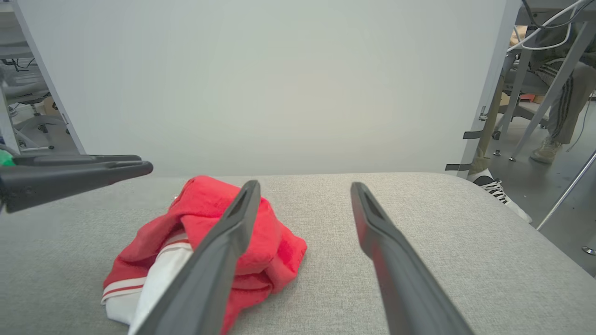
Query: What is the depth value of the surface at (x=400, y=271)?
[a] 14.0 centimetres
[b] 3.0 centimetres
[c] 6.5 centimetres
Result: c
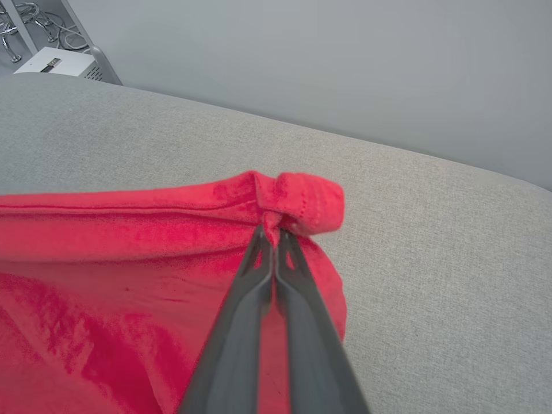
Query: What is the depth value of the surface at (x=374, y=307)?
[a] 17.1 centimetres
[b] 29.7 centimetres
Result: b
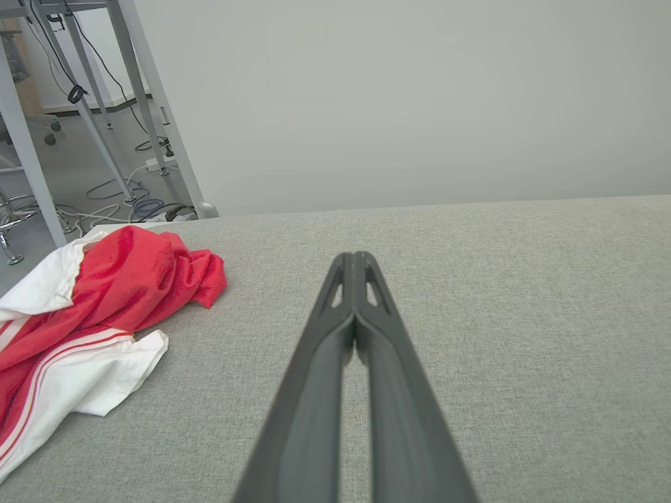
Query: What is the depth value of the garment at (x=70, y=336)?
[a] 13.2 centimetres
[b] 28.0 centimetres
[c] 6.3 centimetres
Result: b
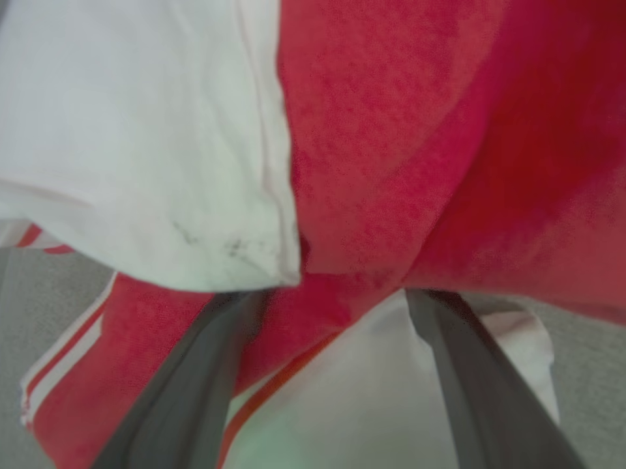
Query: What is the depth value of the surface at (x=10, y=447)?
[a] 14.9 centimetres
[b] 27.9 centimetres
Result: a
